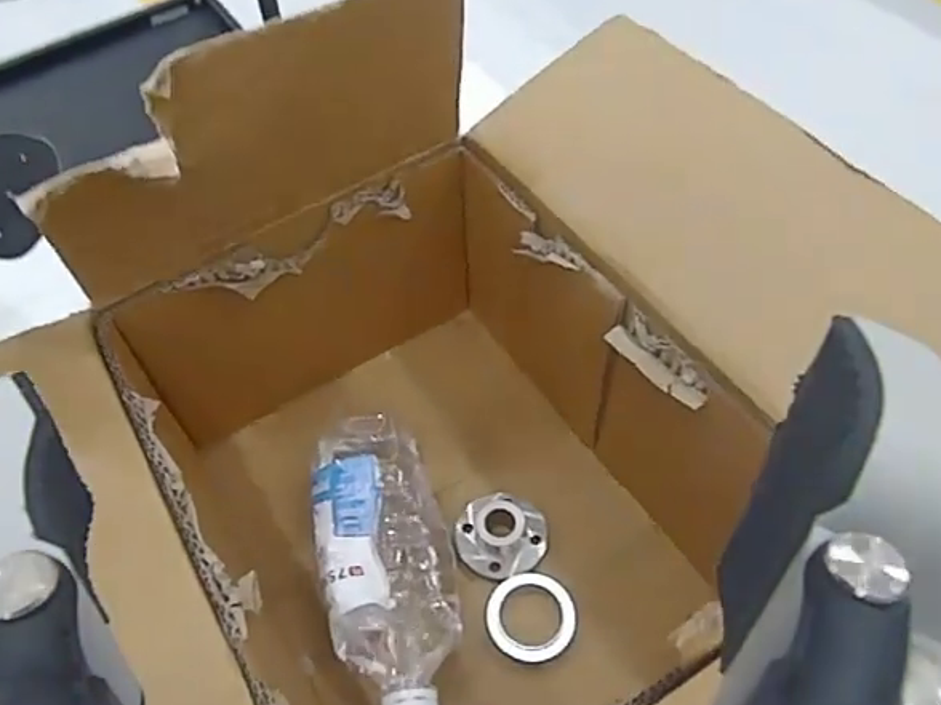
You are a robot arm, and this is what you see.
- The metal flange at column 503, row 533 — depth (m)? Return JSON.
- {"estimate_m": 0.460}
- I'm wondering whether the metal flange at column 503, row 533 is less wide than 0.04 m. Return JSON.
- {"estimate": false}
